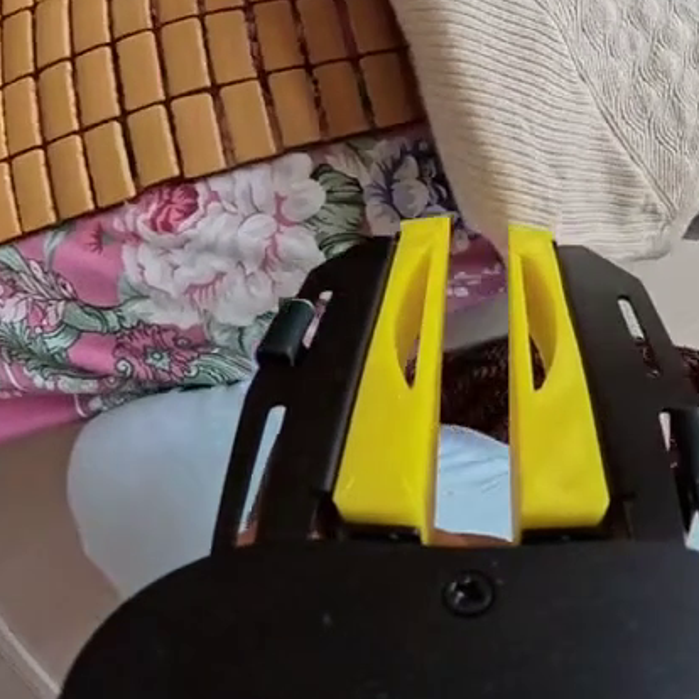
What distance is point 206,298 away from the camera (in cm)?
23.1

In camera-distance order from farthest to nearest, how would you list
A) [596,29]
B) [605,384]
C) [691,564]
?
[596,29], [605,384], [691,564]

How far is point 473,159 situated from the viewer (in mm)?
198

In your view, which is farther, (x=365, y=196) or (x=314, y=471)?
(x=365, y=196)

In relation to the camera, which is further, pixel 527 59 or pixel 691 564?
pixel 527 59

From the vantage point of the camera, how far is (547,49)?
17.8 cm

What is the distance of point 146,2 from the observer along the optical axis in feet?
0.619

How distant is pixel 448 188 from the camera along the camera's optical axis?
0.222m

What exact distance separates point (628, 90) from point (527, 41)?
0.228 feet

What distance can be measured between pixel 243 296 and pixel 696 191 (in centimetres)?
27.0

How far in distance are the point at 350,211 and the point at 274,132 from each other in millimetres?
52

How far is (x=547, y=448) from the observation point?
70 millimetres

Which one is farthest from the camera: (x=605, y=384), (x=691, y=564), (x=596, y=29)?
(x=596, y=29)

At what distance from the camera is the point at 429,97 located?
0.193 metres

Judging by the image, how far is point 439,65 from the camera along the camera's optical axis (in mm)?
180

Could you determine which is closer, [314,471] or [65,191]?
[314,471]

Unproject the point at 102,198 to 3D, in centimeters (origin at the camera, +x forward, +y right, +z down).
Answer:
(21.0, -12.1, -6.3)

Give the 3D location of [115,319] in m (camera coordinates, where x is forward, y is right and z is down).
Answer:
(0.232, -0.118, -0.009)

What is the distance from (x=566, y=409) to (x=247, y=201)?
0.183 meters

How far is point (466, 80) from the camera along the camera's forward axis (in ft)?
0.590

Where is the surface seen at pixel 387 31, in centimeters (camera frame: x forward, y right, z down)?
(19.9, 1.1, -15.4)

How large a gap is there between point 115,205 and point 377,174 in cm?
12.8

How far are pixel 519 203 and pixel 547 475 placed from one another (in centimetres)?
16.9
